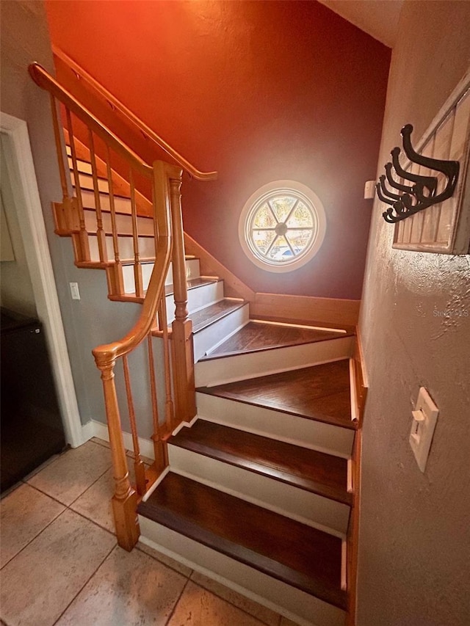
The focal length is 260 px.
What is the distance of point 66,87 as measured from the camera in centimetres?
262

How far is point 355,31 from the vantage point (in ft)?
5.90

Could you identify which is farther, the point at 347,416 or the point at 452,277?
the point at 347,416

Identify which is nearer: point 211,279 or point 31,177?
point 31,177

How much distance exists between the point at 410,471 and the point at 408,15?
5.82ft

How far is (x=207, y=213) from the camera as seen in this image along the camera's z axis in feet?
8.40

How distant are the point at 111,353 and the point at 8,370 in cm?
104

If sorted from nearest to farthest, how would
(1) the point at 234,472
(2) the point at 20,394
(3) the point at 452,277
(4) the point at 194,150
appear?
(3) the point at 452,277 < (1) the point at 234,472 < (2) the point at 20,394 < (4) the point at 194,150

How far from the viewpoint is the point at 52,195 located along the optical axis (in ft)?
5.31

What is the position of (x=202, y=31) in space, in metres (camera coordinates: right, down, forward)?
(-0.27, -2.30, 2.14)

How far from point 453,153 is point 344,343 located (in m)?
1.84

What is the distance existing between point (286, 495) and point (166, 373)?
85cm

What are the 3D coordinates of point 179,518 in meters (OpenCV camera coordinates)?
(-0.26, 0.98, 1.24)

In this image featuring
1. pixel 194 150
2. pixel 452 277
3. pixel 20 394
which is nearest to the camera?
pixel 452 277

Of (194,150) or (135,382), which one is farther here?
(194,150)

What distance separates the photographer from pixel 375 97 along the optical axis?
1861mm

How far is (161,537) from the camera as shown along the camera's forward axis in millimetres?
1285

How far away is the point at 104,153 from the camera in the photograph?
8.70 feet

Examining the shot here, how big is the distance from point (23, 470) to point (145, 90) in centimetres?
319

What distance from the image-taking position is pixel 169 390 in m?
1.47

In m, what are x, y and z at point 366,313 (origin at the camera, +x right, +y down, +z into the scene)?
(0.82, 0.00, 1.62)

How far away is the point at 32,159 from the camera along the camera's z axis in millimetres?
1513

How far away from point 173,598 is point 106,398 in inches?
36.5
